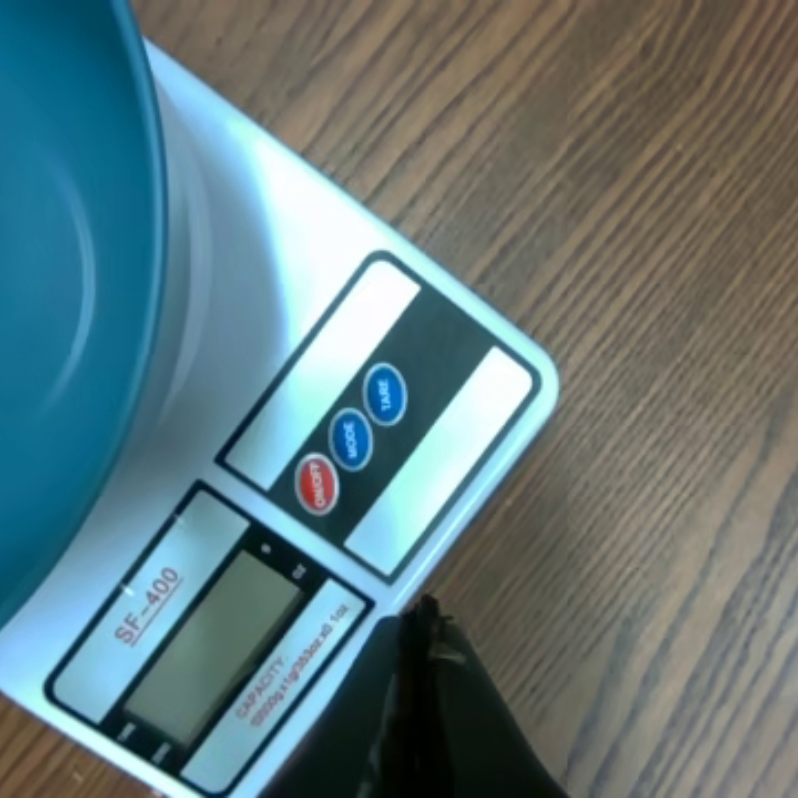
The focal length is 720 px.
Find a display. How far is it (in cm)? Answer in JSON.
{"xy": [231, 628], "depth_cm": 18.3}
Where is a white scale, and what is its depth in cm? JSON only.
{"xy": [349, 408], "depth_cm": 18.2}
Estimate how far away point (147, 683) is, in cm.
18.2
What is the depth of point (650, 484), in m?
0.203
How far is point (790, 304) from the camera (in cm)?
20.3
